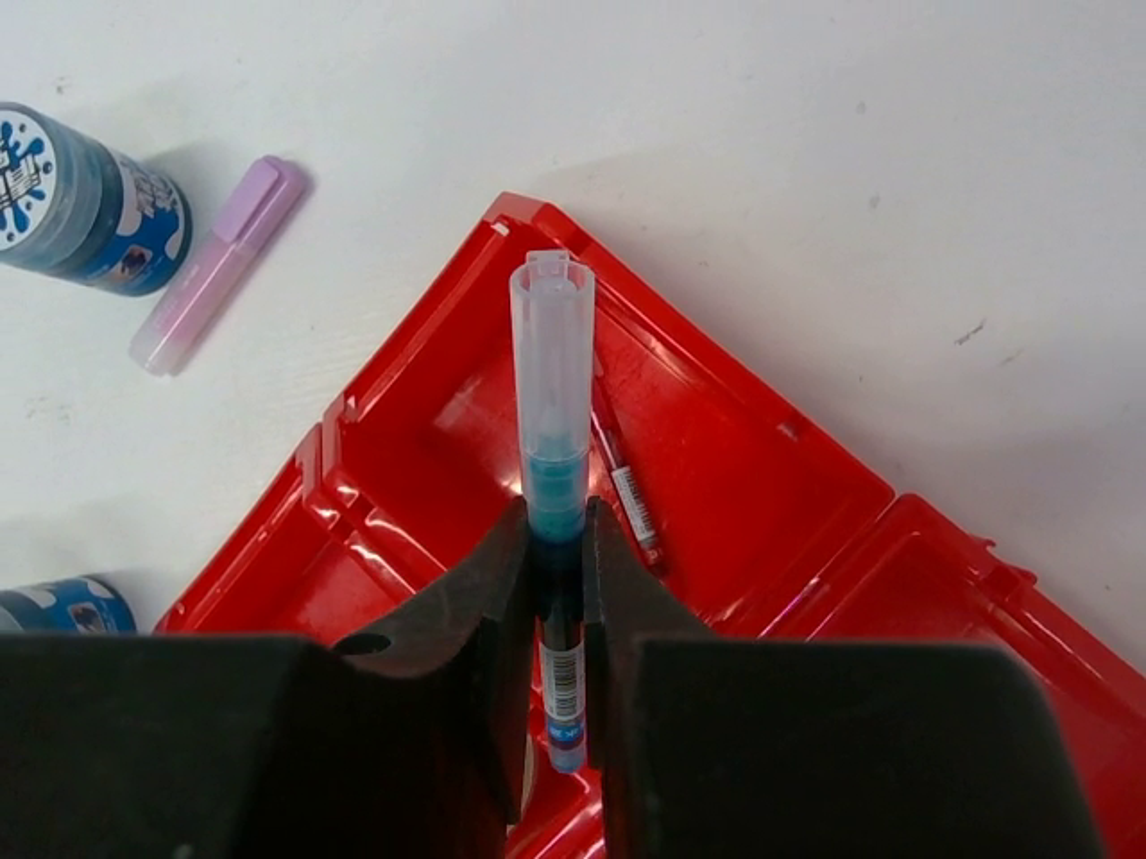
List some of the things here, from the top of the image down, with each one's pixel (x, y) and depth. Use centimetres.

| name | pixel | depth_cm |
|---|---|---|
| purple highlighter | [273, 187] | 31.7 |
| blue paint jar | [74, 208] | 28.2 |
| red pen | [604, 421] | 29.2 |
| red plastic tray | [767, 525] | 28.2 |
| blue paint jar | [74, 605] | 31.4 |

